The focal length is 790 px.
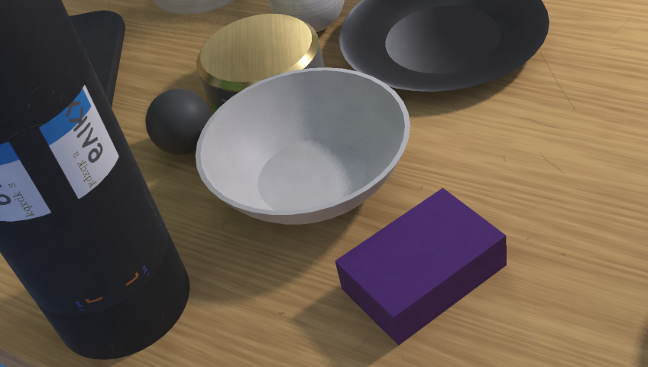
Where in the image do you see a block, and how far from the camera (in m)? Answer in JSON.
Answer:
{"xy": [422, 264], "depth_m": 0.392}

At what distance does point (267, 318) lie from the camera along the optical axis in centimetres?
41.4

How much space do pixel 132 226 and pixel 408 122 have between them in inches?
6.56

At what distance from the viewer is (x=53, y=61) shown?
30.8cm

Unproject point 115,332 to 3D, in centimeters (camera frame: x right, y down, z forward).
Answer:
(-10.5, 7.5, 39.8)

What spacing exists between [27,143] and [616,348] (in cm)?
27.6

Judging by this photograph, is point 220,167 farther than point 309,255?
Yes

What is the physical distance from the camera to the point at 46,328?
0.435m

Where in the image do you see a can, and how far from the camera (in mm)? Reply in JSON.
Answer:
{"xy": [255, 53], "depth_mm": 526}

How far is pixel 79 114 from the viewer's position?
0.326 m

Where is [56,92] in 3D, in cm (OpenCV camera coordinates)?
(-10.6, -3.6, 31.2)

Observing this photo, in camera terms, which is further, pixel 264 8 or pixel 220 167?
pixel 264 8

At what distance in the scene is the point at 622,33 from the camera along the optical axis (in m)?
0.533

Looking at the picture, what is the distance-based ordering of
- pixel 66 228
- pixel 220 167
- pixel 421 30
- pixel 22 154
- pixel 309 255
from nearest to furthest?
pixel 22 154 < pixel 66 228 < pixel 309 255 < pixel 220 167 < pixel 421 30

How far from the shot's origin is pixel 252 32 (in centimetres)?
54.5

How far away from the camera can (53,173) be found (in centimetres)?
32.6

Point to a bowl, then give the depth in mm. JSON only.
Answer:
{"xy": [303, 144], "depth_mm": 500}

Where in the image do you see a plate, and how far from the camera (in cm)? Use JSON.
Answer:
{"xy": [442, 40], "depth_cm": 55.4}

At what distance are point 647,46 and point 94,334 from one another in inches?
15.26

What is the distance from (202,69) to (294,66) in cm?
6.3

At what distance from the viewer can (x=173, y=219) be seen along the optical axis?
0.478 m
